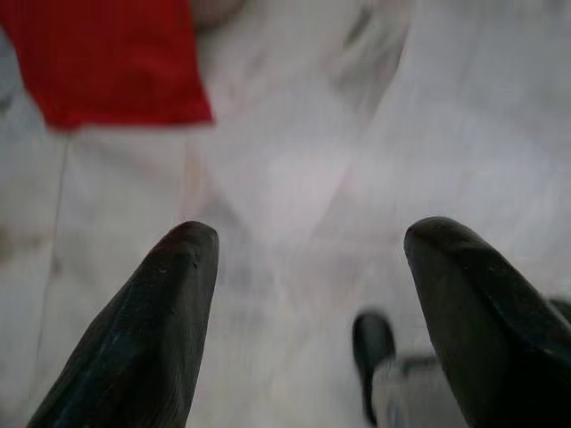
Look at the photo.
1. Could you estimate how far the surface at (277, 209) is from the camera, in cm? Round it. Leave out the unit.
68
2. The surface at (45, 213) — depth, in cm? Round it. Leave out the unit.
81
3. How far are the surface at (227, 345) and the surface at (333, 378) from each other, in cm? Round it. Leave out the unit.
19
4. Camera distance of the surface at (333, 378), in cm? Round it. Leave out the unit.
62
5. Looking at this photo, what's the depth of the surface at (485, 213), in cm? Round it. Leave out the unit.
64
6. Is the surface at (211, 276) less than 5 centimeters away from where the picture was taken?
No
